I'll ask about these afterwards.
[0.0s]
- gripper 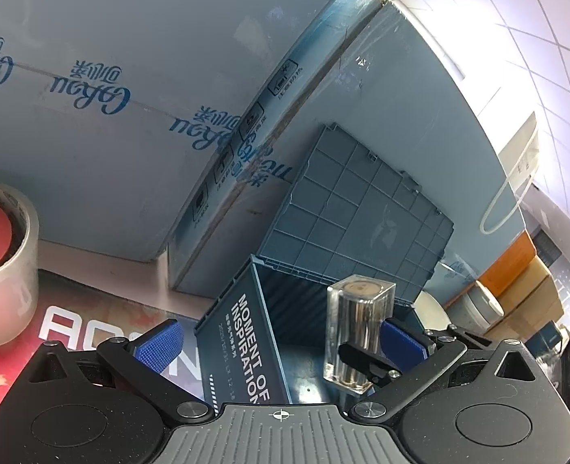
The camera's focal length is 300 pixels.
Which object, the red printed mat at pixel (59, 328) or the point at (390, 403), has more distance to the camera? red printed mat at pixel (59, 328)
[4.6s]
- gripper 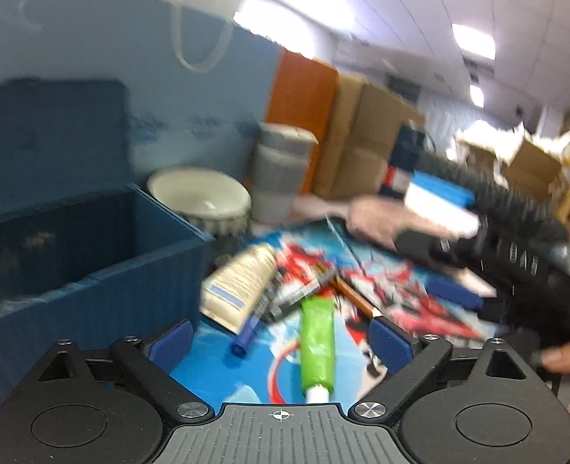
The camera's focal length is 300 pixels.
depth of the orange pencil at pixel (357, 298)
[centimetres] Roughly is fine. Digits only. 33
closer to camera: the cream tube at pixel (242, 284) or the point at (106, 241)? point at (106, 241)
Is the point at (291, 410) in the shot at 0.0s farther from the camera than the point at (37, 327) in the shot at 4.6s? no
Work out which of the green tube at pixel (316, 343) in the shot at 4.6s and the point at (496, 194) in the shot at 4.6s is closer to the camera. green tube at pixel (316, 343) in the shot at 4.6s
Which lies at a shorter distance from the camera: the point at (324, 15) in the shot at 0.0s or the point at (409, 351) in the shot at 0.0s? point at (409, 351) in the shot at 0.0s
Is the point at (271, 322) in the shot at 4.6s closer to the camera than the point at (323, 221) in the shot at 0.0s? no
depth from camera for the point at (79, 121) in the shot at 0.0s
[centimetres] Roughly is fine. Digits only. 15
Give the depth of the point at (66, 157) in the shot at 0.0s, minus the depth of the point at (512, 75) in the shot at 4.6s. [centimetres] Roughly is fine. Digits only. -295
